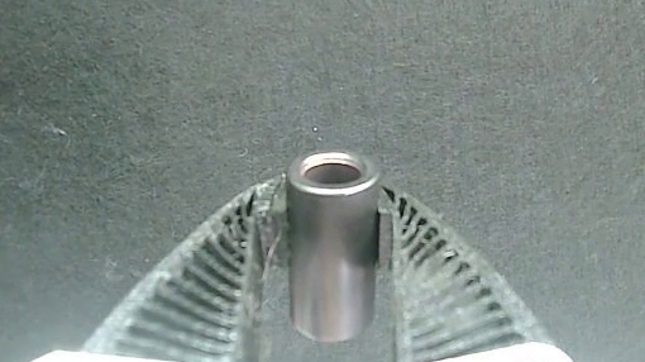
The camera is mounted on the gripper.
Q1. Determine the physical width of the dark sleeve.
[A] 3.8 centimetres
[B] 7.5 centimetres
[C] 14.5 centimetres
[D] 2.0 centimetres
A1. D

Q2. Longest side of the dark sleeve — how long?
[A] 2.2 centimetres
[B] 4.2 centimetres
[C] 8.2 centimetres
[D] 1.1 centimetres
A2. B

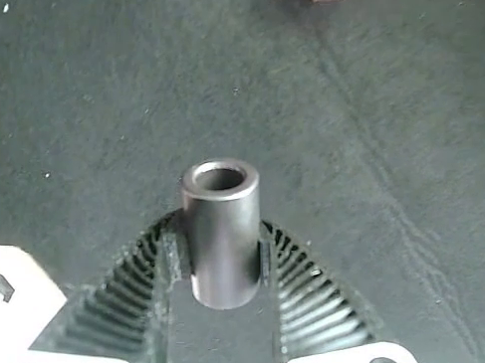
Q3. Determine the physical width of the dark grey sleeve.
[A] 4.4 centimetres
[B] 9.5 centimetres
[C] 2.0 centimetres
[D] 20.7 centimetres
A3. C

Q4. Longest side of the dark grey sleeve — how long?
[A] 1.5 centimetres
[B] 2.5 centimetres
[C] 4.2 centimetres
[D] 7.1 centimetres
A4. C

